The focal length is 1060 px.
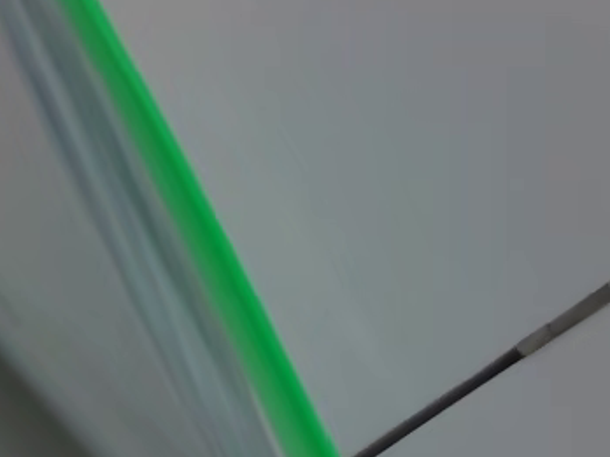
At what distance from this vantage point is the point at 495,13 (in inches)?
13.05

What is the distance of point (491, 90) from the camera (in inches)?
13.10

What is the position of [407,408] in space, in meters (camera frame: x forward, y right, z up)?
(0.343, 0.033, -0.058)

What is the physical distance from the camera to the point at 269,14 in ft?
1.116

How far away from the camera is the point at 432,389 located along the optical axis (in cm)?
34.2

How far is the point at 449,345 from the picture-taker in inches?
13.42

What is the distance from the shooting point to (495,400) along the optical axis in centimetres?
33.8

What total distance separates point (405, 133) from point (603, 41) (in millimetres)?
63

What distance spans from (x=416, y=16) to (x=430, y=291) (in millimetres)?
86

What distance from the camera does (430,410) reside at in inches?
13.44

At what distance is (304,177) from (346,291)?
3.9 cm

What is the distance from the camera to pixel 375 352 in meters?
0.345

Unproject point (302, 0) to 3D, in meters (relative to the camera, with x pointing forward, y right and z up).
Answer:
(0.339, -0.001, 0.072)

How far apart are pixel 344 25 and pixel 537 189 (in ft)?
0.257

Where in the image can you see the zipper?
[183,198]
